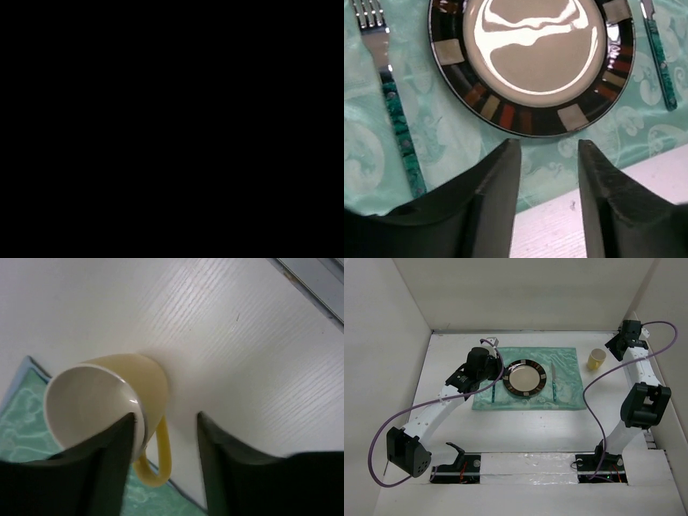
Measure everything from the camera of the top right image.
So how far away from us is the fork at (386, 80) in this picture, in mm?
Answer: 334 mm
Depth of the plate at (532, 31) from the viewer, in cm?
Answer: 36.5 cm
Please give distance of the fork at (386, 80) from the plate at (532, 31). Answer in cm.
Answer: 15.2 cm
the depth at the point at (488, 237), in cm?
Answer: 9.8 cm
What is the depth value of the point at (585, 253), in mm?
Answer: 381 mm
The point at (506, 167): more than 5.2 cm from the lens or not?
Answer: Yes
